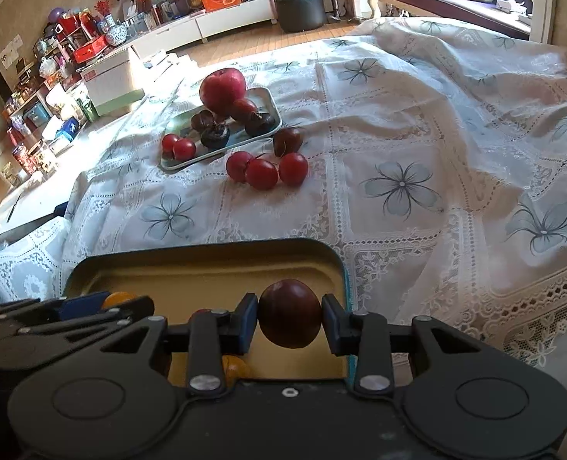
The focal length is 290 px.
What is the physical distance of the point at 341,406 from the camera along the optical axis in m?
0.05

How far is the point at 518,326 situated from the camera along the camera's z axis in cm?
9.5

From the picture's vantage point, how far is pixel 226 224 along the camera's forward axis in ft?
0.98

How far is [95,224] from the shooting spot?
369 mm

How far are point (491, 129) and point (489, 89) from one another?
12.0 cm

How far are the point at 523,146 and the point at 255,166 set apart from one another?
0.31 m

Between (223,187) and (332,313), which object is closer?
(332,313)

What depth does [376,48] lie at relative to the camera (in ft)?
1.59

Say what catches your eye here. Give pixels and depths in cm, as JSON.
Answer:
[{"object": "dark red plum", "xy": [289, 313], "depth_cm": 12.1}]

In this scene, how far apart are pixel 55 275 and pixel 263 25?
2808 millimetres

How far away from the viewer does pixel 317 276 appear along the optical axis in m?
0.24

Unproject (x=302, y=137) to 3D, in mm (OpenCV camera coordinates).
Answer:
(22, -112, 336)

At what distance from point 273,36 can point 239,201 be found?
88.08 inches

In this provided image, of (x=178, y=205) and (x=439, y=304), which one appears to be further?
(x=178, y=205)

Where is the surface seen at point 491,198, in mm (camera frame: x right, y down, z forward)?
(165, -25, 185)

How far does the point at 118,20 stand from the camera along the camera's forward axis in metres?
2.25

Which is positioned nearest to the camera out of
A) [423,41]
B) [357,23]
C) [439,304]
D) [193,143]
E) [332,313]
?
[332,313]

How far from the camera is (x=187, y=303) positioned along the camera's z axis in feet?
0.83
